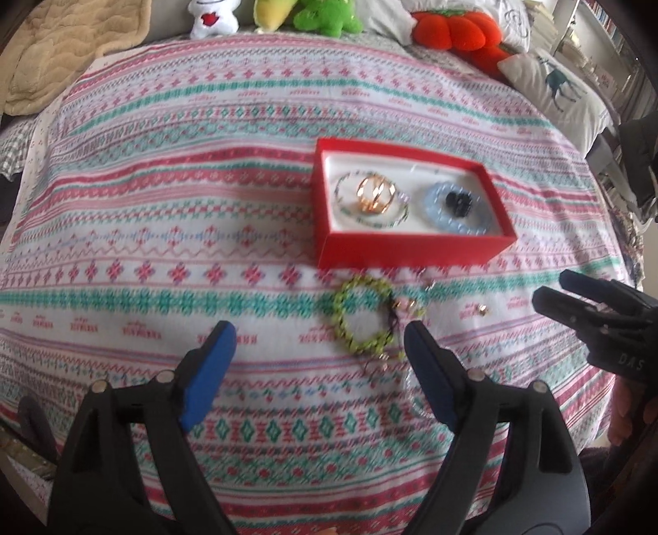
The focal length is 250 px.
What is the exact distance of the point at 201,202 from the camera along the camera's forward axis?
196 mm

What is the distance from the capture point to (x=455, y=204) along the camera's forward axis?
0.201 meters

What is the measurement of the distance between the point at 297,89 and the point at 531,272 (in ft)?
1.280

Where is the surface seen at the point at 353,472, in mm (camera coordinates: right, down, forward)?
(24, 146, 127)

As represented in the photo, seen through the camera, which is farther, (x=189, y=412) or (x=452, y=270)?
(x=452, y=270)

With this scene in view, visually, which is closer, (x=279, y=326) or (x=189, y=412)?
(x=189, y=412)

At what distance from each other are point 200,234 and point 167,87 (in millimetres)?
283

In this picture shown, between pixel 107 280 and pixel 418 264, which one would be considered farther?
pixel 418 264

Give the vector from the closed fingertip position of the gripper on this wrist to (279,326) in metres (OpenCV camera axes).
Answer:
(-0.028, 0.012, 0.044)

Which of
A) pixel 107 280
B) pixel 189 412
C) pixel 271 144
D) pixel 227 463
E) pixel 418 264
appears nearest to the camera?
pixel 189 412

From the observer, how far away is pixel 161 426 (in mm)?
49

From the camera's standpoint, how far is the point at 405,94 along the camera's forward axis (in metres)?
0.322

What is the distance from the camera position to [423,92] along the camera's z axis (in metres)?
0.327

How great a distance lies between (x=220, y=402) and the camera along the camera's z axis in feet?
0.476

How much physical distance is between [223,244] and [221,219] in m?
0.021

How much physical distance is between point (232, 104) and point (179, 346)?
26.4 cm

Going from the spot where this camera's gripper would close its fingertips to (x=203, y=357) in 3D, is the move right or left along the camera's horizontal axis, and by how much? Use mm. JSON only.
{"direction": "left", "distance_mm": 42}

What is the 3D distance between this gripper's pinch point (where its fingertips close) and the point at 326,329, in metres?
0.055

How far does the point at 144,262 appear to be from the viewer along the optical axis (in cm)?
16.3

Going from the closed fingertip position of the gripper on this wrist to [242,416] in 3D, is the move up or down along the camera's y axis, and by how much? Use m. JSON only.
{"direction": "down", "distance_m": 0.072}

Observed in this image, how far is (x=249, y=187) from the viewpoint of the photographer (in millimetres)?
219

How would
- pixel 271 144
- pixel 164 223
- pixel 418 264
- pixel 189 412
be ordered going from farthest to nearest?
1. pixel 271 144
2. pixel 418 264
3. pixel 164 223
4. pixel 189 412

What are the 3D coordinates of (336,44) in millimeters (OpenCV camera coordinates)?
(31, -373, 321)

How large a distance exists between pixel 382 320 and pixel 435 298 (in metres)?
0.057

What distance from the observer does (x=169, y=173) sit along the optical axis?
204 millimetres

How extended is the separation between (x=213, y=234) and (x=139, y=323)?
9.1 centimetres

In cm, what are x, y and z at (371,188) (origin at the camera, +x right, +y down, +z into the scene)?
(4.3, -5.8, 19.7)
